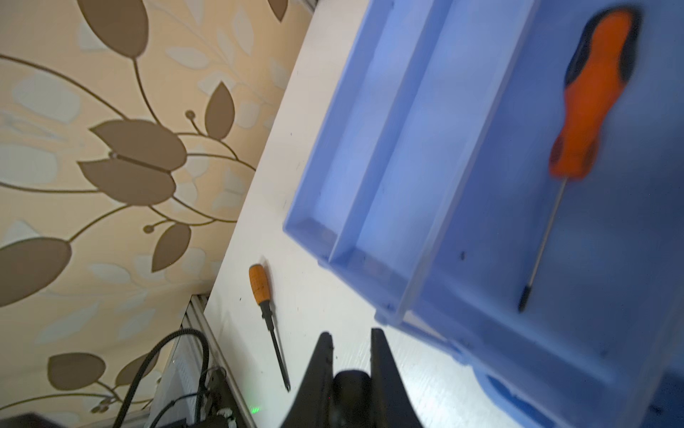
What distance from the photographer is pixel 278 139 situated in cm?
49.8

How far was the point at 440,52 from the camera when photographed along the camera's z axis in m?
0.166

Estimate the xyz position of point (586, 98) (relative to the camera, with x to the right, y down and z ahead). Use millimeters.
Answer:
(122, -53, 123)

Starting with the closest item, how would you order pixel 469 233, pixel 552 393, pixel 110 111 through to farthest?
pixel 552 393
pixel 469 233
pixel 110 111

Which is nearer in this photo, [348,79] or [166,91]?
[348,79]

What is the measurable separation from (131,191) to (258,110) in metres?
0.298

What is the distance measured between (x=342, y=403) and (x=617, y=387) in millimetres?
128

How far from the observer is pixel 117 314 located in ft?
1.614

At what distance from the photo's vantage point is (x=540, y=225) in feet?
0.451

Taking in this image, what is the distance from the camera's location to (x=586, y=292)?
0.121 meters

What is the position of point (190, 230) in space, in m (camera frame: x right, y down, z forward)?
(-0.365, 0.047, 0.543)

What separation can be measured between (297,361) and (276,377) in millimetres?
51

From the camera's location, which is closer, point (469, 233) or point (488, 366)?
point (488, 366)

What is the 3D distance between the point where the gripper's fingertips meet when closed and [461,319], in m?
0.095

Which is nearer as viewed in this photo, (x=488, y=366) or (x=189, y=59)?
(x=488, y=366)

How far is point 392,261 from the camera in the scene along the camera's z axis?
15.5 centimetres

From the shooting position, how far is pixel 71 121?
1.247ft

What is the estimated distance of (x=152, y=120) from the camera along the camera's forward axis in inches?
17.55

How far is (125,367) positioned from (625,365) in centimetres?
79.9

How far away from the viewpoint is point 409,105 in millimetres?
170

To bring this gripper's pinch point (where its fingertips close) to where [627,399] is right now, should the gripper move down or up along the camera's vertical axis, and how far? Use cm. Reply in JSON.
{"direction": "down", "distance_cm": 2.5}

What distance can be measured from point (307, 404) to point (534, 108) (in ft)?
0.613

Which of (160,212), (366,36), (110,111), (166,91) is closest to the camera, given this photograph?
(366,36)

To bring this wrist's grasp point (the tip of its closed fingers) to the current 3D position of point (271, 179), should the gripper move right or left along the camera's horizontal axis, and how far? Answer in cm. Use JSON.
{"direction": "left", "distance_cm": 15.7}

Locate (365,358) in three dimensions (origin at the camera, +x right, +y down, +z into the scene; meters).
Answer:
(0.017, 0.157, 0.268)

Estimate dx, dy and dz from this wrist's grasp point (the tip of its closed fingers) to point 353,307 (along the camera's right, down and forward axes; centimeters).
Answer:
(0.5, 6.2, 19.8)

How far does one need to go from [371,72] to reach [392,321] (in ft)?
0.601
